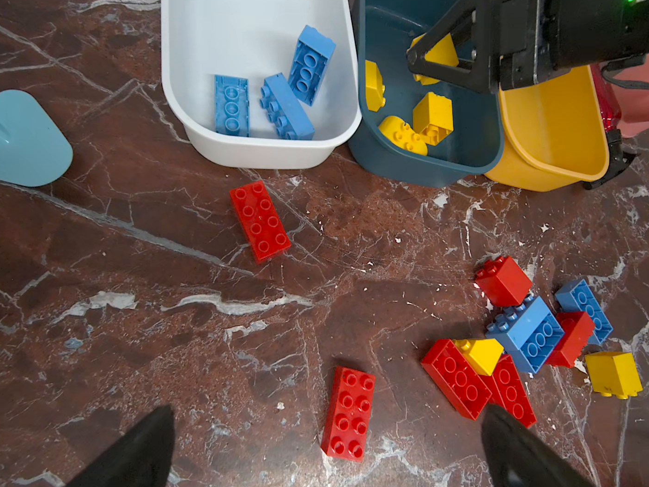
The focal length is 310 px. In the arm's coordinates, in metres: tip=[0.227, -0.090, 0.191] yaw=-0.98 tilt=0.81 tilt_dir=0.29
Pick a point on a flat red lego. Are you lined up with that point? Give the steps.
Flat red lego: at (349, 413)
Going straight down, the gripper lands at: (261, 378)
Error right in the image ≈ 0.071 m
Error up in the image ≈ -0.026 m
Image right, in the arm's axes = (cos(yaw), sin(yaw)) = (cos(-0.98), sin(-0.98)) = (0.557, -0.830)
Image up, in the arm's axes = (-sin(yaw), cos(yaw)) = (0.830, 0.557)
Move = error right × image right + error up × image up = 0.071 × (0.557, -0.830) + (-0.026) × (0.830, 0.557) = (0.018, -0.073) m
Goal = tip + move = (0.227, -0.090) + (0.018, -0.073) = (0.245, -0.163) m
Distance to move = √(0.018² + (-0.073)²) = 0.075 m
Lined up (within 0.02 m)? 0.075 ≥ 0.02, so no
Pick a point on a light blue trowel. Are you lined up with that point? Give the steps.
Light blue trowel: at (6, 139)
Going straight down, the gripper lands at: (261, 378)
Error right in the image ≈ -0.208 m
Error up in the image ≈ 0.172 m
Image right, in the arm's axes = (cos(yaw), sin(yaw)) = (cos(-0.98), sin(-0.98)) = (0.557, -0.830)
Image up, in the arm's axes = (-sin(yaw), cos(yaw)) = (0.830, 0.557)
Move = error right × image right + error up × image up = -0.208 × (0.557, -0.830) + 0.172 × (0.830, 0.557) = (0.027, 0.268) m
Goal = tip + move = (0.227, -0.090) + (0.027, 0.268) = (0.254, 0.178) m
Distance to move = √(0.027² + 0.268²) = 0.269 m
Lined up (within 0.02 m)? 0.269 ≥ 0.02, so no
